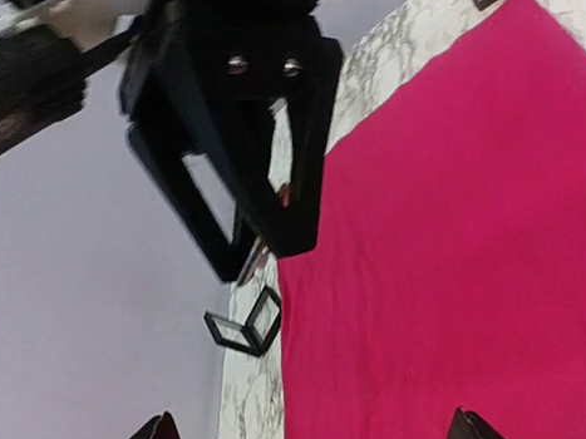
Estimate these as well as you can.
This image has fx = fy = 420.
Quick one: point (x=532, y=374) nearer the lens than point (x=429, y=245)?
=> Yes.
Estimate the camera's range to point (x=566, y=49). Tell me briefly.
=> Around 0.319 m.
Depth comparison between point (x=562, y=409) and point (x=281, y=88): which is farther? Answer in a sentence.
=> I'd go with point (x=562, y=409).
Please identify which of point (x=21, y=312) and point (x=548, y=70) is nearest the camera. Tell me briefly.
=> Point (x=548, y=70), I think.
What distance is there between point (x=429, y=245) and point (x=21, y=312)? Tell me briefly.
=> Straight line: 0.522 m.
